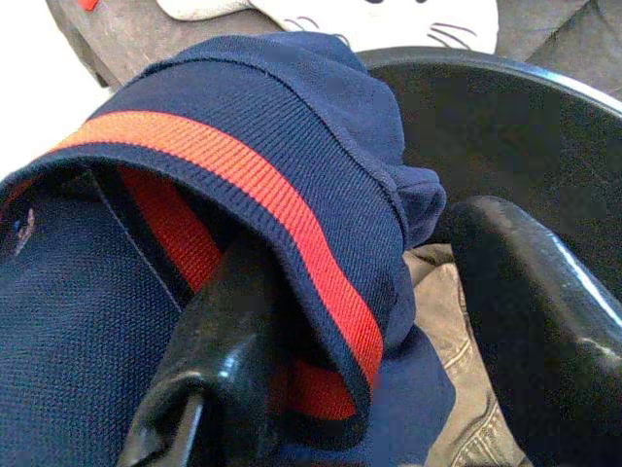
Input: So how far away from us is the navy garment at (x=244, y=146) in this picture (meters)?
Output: 0.069m
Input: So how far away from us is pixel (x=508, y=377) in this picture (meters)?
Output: 0.071m
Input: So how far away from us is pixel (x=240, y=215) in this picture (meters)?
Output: 0.061m
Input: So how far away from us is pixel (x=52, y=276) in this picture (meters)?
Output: 0.084m
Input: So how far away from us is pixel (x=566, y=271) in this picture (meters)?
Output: 0.063m
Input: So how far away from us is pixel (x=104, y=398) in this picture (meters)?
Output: 0.074m
